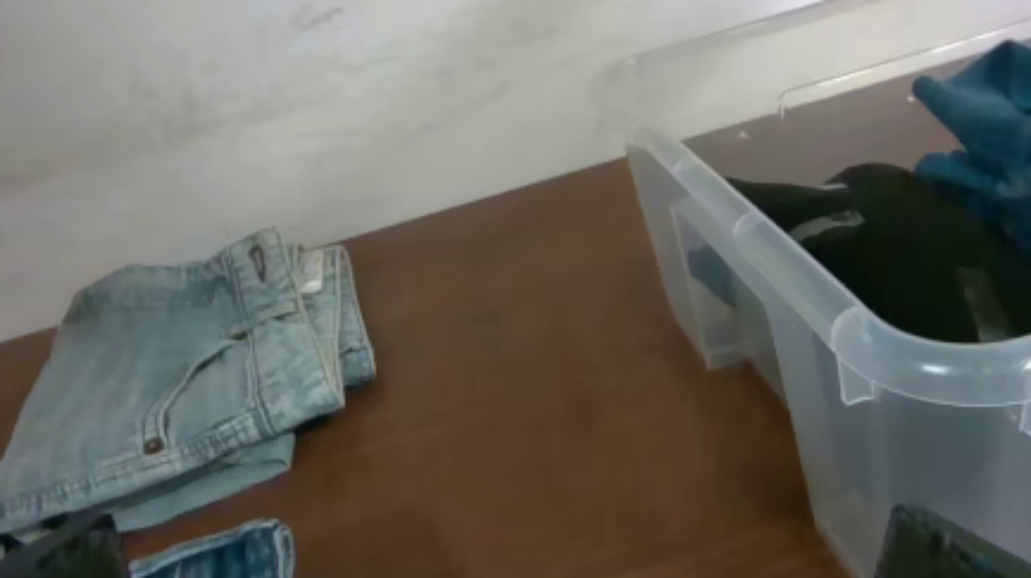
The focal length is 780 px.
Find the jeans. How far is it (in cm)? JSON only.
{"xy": [213, 350], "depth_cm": 47.0}
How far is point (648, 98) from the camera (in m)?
0.381
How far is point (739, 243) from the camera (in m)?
0.229
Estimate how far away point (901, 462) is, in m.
0.199
